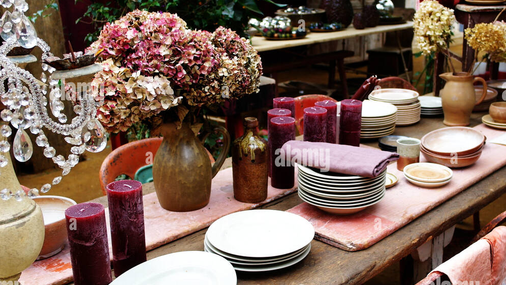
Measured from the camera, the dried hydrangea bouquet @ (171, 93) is one hundred seventy-three centimetres away.
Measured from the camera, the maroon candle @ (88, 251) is one hundred fifty-three centimetres away.
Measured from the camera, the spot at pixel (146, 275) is one hundred sixty-three centimetres away.
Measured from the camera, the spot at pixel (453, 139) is two hundred forty-nine centimetres away.
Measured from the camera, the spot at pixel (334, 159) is one hundred eighty-nine centimetres away.
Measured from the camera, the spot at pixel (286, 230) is one hundred eighty-three centimetres away.
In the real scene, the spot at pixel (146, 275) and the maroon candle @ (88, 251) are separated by fifteen centimetres, point to point.
